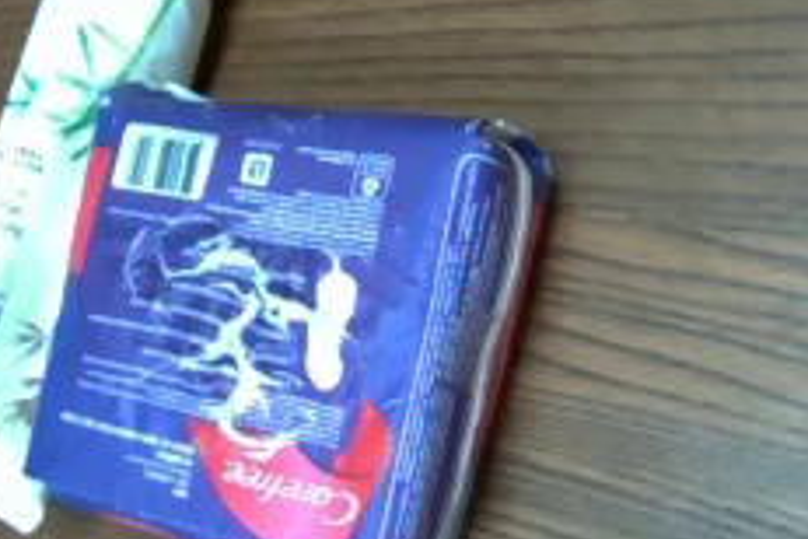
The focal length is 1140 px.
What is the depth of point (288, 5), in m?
0.374
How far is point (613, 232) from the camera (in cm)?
32.2
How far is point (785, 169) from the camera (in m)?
0.305
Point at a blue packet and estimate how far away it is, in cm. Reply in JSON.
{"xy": [278, 330], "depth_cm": 29.2}
